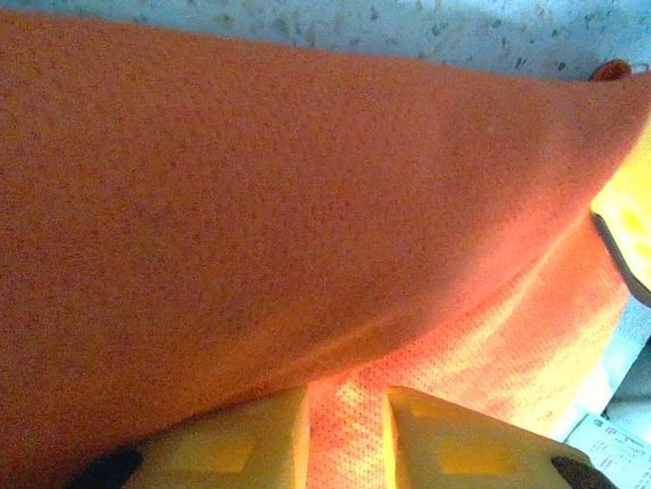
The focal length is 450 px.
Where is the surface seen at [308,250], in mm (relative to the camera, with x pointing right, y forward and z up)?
(-3, 71, -1)

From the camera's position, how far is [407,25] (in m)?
0.078

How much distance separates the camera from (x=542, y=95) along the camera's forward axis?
91 millimetres

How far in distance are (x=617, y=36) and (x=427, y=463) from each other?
0.132m

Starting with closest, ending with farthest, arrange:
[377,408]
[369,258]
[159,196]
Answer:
[159,196] → [369,258] → [377,408]

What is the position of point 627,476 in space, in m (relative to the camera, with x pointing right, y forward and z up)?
(0.280, 0.403, -0.216)

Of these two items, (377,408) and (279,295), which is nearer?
(279,295)

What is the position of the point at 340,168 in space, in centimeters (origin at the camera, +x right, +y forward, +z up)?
(0.2, 6.9, 1.2)

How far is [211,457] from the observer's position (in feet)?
0.217

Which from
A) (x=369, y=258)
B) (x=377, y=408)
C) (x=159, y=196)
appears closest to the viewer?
(x=159, y=196)

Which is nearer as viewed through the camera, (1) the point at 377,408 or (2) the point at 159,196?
(2) the point at 159,196

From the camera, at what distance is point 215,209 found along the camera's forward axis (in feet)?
0.201

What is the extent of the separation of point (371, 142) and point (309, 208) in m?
0.014

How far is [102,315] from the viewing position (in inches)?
2.30

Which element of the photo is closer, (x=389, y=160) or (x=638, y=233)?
(x=389, y=160)

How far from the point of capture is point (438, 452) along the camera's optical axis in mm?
67

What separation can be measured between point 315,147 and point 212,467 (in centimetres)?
4.8

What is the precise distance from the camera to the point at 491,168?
0.279ft

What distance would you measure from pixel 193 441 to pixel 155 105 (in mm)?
49

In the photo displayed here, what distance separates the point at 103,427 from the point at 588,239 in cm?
14.5

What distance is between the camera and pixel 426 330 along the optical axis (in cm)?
10.4

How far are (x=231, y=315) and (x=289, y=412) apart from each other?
0.022 metres

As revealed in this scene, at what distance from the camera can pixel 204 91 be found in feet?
0.186
